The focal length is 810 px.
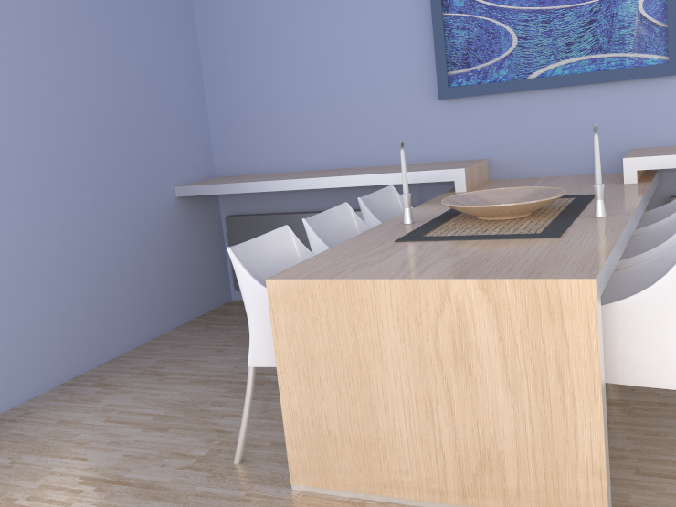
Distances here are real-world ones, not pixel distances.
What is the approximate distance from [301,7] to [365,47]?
478 millimetres

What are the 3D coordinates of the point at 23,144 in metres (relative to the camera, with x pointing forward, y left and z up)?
(3.86, 1.51, 0.52)

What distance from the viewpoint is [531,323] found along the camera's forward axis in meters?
2.24

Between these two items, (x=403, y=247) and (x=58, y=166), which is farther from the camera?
(x=58, y=166)

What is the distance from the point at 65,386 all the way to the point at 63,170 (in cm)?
109

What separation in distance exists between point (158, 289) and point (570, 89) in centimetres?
258

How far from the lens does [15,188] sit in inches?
150

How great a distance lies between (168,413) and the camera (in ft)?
11.5

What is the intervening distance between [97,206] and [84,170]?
21 centimetres

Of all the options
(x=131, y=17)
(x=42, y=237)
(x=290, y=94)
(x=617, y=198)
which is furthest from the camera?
(x=290, y=94)

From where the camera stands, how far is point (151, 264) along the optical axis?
4.72 meters

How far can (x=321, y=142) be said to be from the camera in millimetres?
4968

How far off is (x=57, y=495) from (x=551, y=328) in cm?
180

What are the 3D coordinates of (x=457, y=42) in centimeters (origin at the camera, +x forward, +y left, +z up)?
(442, -65, 115)

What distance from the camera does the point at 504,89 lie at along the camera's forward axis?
4369 mm

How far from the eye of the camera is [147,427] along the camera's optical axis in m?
3.38

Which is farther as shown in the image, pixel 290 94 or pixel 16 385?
pixel 290 94

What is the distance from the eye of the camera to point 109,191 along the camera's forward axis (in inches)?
173

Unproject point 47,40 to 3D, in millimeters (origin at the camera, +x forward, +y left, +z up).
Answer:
(4010, 1451, 1065)

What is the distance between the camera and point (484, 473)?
2.39m

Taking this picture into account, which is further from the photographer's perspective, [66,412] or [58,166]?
[58,166]

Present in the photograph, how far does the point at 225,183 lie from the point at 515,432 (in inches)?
115

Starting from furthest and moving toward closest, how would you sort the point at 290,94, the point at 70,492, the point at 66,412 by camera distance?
1. the point at 290,94
2. the point at 66,412
3. the point at 70,492
